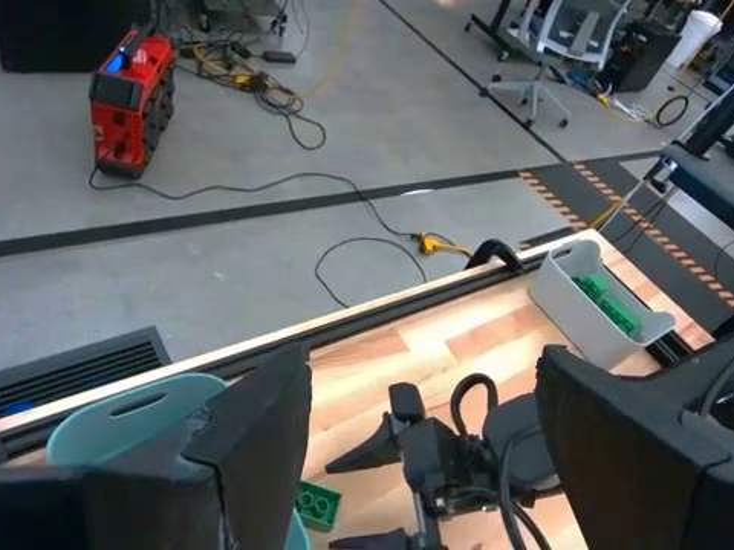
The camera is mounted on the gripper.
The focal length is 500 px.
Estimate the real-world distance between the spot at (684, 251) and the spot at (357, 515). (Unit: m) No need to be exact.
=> 3.1
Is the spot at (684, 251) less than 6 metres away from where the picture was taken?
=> yes
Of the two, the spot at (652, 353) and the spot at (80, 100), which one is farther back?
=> spot at (80, 100)
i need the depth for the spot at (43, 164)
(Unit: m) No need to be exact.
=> 1.8
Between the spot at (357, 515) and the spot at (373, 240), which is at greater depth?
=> spot at (373, 240)
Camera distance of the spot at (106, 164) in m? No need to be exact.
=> 1.8
